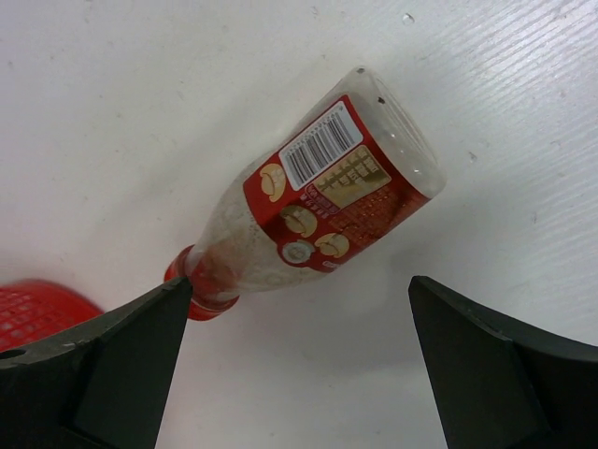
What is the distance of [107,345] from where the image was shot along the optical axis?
8.8 centimetres

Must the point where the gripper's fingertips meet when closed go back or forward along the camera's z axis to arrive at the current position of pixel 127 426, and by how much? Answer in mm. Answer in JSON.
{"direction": "back", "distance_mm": 51}

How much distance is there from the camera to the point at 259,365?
242mm

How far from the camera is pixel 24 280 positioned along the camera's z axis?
11.60 inches

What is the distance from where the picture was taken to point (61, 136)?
9.36 inches

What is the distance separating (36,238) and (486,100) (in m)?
0.311

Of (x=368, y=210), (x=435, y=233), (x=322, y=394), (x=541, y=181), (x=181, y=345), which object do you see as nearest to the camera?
(x=368, y=210)

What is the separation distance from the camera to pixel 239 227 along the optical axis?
0.158 meters

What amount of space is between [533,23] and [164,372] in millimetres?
190

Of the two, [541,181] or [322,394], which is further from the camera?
[322,394]

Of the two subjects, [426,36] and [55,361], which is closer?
[55,361]

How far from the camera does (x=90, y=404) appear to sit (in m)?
0.081

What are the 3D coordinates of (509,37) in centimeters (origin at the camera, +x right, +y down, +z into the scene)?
(8.3, -7.7, 14.7)

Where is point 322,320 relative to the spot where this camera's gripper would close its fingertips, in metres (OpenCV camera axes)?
(0.013, 0.031, 0.067)

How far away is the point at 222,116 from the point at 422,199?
0.382 ft

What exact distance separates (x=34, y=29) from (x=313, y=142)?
0.207 m

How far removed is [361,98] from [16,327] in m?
0.246

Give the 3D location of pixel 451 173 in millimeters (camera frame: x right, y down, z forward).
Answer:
(68, -25, 169)

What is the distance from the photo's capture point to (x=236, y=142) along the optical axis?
0.199 m

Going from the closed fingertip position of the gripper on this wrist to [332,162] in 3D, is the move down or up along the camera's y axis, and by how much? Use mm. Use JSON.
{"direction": "up", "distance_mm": 46}

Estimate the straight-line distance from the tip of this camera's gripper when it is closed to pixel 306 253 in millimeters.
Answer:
13

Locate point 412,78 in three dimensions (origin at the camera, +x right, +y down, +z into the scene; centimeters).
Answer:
(4.9, -6.6, 16.3)

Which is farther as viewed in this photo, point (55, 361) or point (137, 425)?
point (137, 425)

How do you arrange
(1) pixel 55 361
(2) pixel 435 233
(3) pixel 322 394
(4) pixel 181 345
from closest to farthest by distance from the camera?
(1) pixel 55 361 → (2) pixel 435 233 → (3) pixel 322 394 → (4) pixel 181 345

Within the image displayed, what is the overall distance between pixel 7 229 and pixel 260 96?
0.786 ft

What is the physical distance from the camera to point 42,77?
228mm

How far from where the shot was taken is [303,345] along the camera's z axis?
22.6cm
